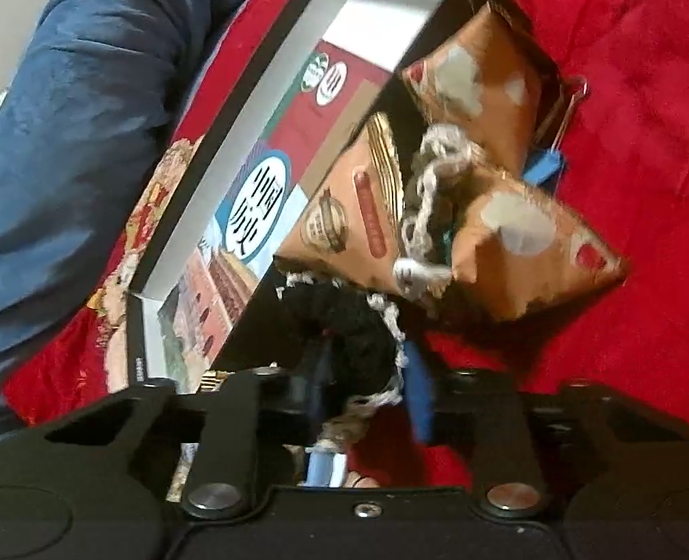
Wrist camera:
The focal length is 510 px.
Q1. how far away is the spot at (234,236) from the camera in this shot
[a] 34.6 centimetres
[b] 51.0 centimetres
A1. a

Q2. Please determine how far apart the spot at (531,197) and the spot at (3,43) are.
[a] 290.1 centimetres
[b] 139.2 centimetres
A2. b

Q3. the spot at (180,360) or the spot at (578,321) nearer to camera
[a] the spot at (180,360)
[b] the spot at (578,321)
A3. b

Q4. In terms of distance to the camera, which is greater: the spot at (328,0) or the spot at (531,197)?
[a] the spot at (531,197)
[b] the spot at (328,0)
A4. b

